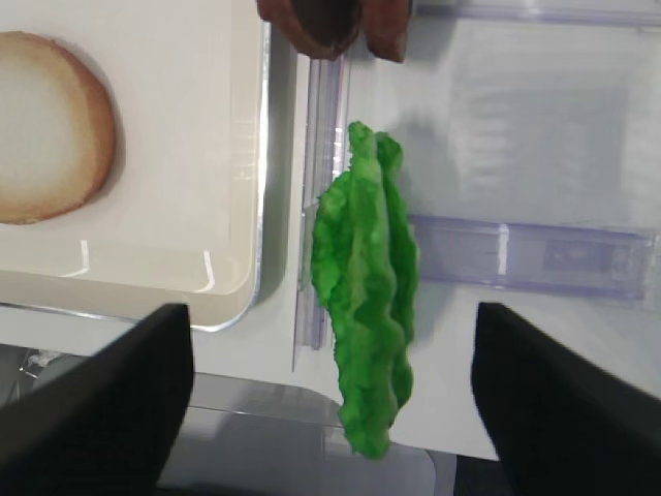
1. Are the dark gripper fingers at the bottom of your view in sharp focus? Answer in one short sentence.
No, the dark fingers look blurry.
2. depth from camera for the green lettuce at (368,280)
Roughly 0.134 m
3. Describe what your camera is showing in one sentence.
A bright green, wavy lettuce-like piece is seen between two dark gripper fingers, with a cream tray holding a round bread-like item to the left and clear plastic containers to the right.
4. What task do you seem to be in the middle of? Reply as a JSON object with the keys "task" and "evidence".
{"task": "handling food items, possibly to assemble a sandwich or burger", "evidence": "a green lettuce-like piece is between the gripper fingers, near a tray holding a round bread-like item"}
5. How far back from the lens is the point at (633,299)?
Roughly 0.248 m
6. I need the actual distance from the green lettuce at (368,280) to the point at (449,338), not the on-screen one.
Roughly 0.148 m
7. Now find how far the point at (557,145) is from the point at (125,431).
Roughly 0.221 m
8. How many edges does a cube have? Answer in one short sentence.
A cube has 12 edges.
